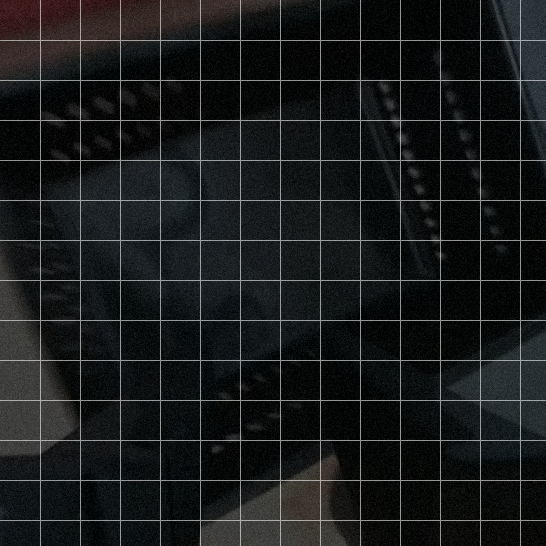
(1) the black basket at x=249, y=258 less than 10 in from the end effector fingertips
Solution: yes
